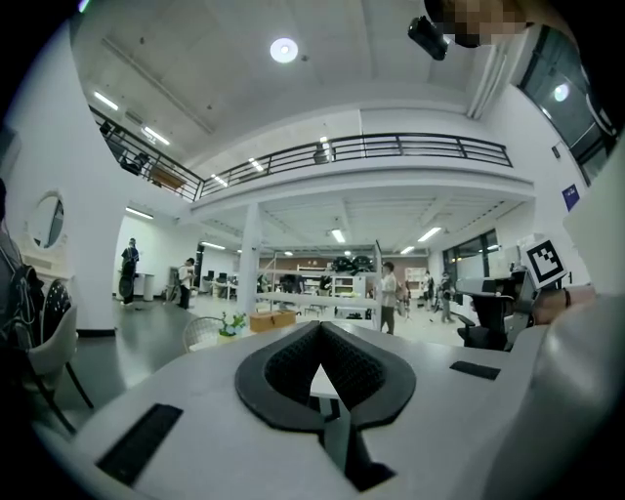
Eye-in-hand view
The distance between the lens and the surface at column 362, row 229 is 422.1 centimetres.
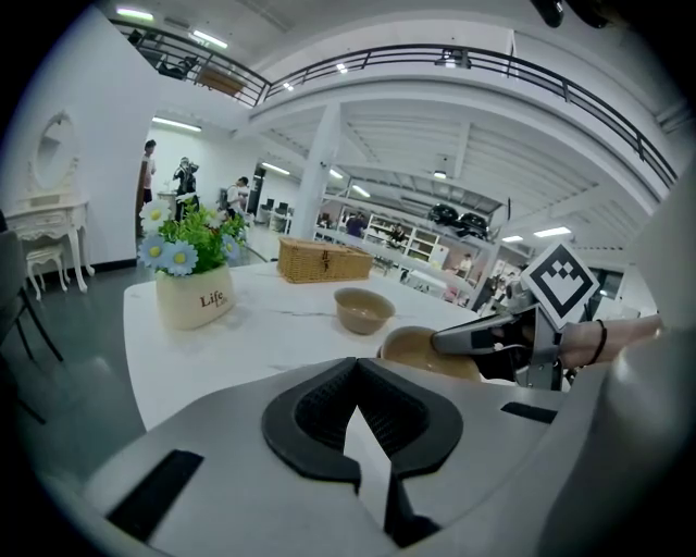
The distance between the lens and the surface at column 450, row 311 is 48.9 centimetres.
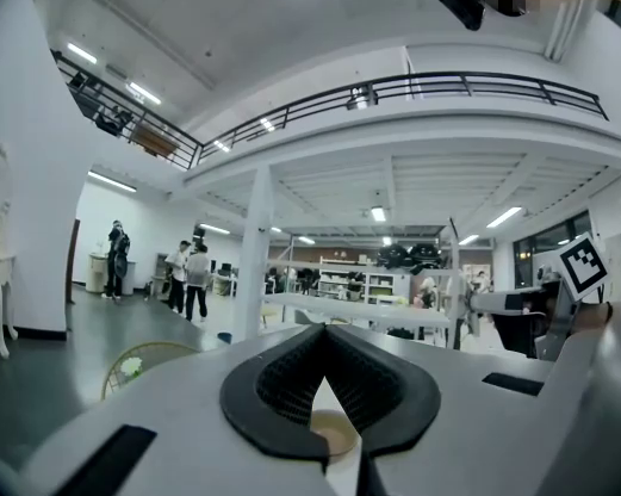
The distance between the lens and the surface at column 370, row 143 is 156.5 centimetres.
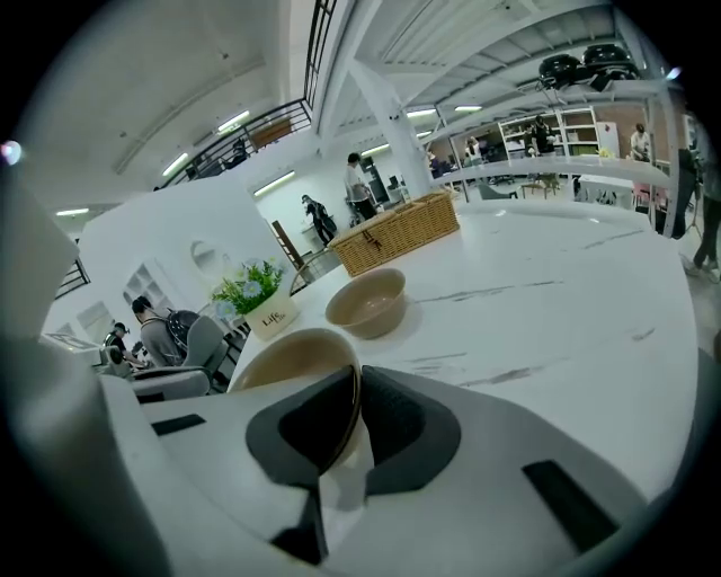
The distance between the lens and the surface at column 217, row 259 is 202.1 centimetres.
